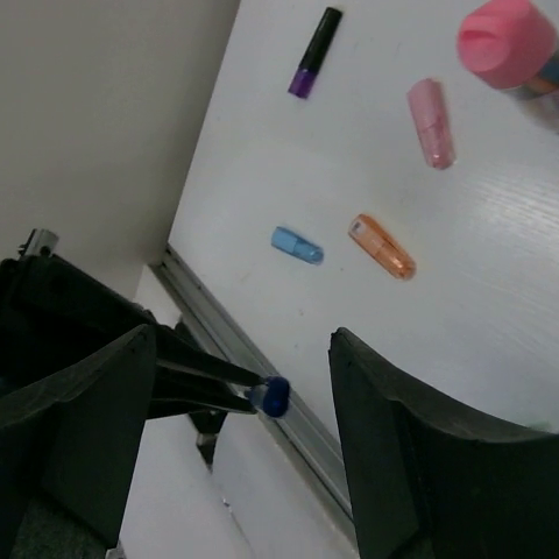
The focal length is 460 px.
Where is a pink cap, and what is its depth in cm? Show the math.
Pixel: (432, 122)
Opposite edges: (416, 127), (449, 121)
Apparent span = sqrt((449 - 416)^2 + (127 - 121)^2) = 34 px
Real span ≈ 2.8 cm
Depth = focal length * real span / apparent span = 460 * 2.8 / 34 = 37.9 cm
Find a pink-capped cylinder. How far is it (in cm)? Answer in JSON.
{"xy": [529, 59], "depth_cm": 24.7}
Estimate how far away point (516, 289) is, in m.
0.344
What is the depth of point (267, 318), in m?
0.591
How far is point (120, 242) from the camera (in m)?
0.862
